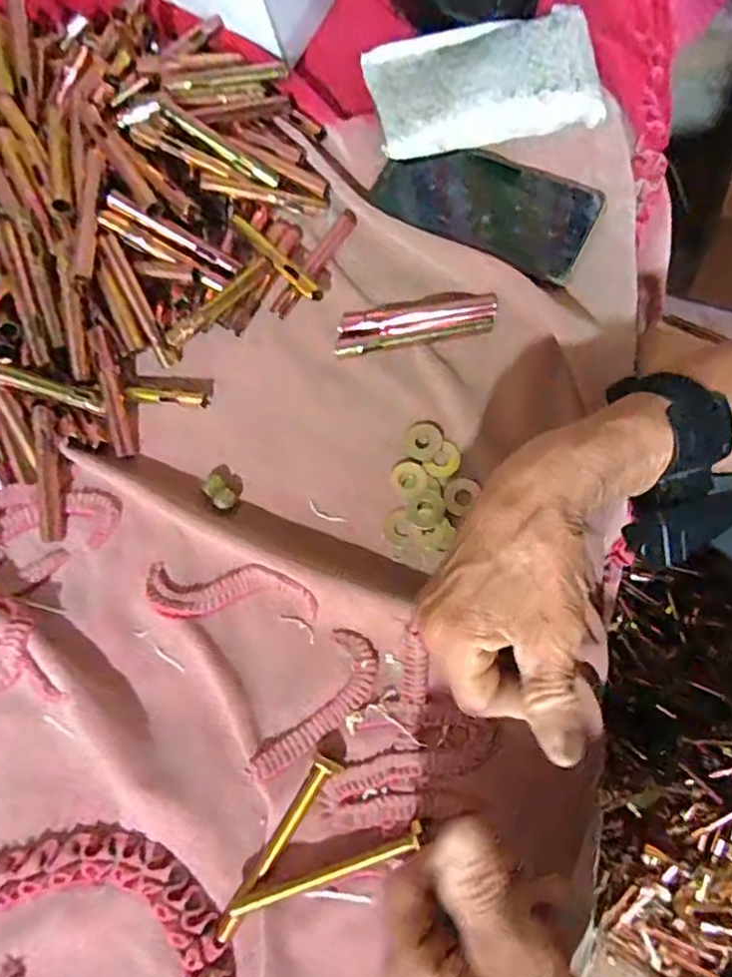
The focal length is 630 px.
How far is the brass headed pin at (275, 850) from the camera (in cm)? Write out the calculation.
Opposite edges: (333, 756), (214, 938)
True size across the line of sight ~ 11.7 cm
Size in the image = sqrt((333 - 214)**2 + (938 - 756)**2) = 217 px
Distance = focal length * true size / size in the image = 630 * 11.7 / 217 = 34.0 cm
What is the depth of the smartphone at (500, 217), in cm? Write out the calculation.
Opposite edges: (387, 161), (582, 249)
True size across the line of sight ~ 15.1 cm
Size in the image = sqrt((582 - 387)**2 + (249 - 161)**2) = 214 px
Distance = focal length * true size / size in the image = 630 * 15.1 / 214 = 44.5 cm
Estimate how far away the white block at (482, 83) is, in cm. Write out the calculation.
Opposite edges: (374, 110), (596, 61)
True size across the line of sight ~ 16.2 cm
Size in the image = sqrt((596 - 374)**2 + (110 - 61)**2) = 227 px
Distance = focal length * true size / size in the image = 630 * 16.2 / 227 = 45.0 cm
